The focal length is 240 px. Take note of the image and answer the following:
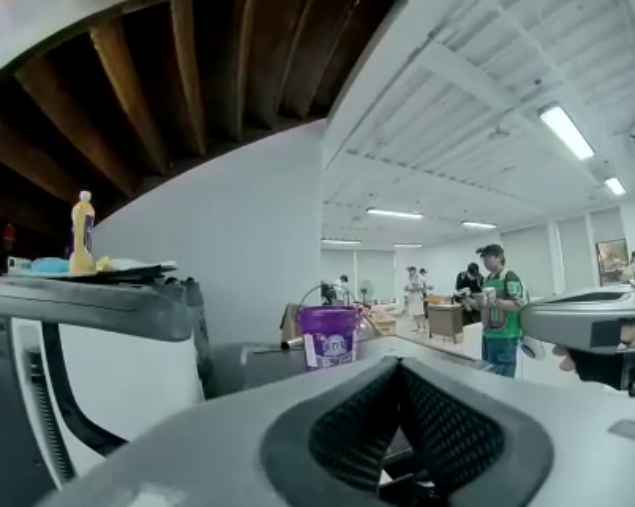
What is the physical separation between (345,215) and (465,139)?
2.88m

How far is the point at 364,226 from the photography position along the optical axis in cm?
492.6

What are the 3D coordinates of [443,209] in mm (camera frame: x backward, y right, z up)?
(-4178, 2424, 883)

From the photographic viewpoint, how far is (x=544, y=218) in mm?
3346

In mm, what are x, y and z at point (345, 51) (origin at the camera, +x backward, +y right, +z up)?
(-1291, 95, 1324)

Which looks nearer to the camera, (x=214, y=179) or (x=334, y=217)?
(x=214, y=179)

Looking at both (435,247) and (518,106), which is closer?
(518,106)

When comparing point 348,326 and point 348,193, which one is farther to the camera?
point 348,193

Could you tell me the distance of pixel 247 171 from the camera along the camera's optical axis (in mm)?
1775

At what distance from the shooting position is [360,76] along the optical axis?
1305 millimetres

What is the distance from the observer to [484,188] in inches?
121.94

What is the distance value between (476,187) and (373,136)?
6.697ft

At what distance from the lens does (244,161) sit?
1.77 m

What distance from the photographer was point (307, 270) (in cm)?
192.9

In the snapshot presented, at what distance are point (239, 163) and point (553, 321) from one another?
194.1 cm

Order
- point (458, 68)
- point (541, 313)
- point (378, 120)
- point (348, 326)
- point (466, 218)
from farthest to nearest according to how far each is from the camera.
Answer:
point (466, 218)
point (378, 120)
point (458, 68)
point (348, 326)
point (541, 313)

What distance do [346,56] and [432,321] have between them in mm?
4260

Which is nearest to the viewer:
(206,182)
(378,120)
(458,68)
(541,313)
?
(541,313)

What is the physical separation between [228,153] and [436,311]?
4.01 meters

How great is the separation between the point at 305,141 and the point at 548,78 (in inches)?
82.91

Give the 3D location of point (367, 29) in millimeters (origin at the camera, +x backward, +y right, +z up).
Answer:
(-1090, 198, 1345)

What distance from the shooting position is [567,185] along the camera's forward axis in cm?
240.8

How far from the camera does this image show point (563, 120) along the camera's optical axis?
3.314ft
